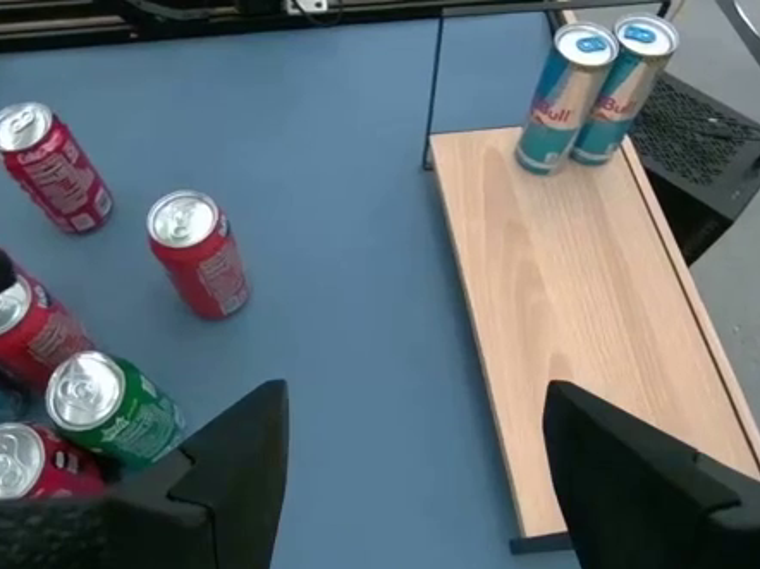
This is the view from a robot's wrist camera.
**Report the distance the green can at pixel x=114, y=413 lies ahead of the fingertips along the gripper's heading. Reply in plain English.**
8.5 inches.

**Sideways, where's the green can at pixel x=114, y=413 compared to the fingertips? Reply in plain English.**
Looks like 7.0 inches left.

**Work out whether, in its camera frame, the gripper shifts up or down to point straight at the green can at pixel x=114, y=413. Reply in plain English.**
Should be down.

